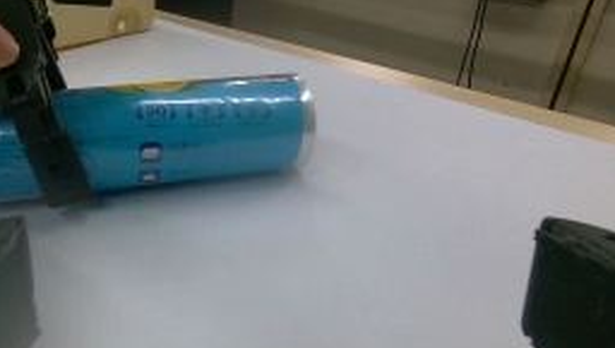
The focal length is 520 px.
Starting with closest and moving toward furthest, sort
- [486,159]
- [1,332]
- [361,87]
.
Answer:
[1,332] → [486,159] → [361,87]

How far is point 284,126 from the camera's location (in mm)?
304

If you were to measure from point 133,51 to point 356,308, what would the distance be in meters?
0.402

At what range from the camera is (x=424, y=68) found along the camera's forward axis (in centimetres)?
162.2

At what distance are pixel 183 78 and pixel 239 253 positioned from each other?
26.1 cm

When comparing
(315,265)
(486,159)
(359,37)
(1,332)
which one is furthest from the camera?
(359,37)

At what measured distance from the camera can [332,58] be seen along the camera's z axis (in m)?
0.563

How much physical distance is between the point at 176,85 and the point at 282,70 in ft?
0.752

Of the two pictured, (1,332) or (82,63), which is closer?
(1,332)

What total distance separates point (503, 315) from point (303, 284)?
0.087m

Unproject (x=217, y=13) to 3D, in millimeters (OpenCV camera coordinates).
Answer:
(-247, -436, 1419)

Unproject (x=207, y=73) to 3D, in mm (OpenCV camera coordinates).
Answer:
(-94, -94, 484)

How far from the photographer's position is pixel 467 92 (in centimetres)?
53.1

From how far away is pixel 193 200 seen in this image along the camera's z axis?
0.969ft

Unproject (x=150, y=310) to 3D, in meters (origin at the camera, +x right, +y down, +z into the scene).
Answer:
(-0.068, 0.059, 0.216)

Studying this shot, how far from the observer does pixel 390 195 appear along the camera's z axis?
32.0 centimetres

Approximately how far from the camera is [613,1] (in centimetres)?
135.3

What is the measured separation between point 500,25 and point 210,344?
1.458 m

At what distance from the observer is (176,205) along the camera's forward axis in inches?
11.36

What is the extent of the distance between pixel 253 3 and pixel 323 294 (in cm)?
171.4

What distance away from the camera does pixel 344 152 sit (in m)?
0.366

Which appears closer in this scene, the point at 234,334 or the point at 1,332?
the point at 1,332

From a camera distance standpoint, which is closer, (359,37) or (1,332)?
(1,332)
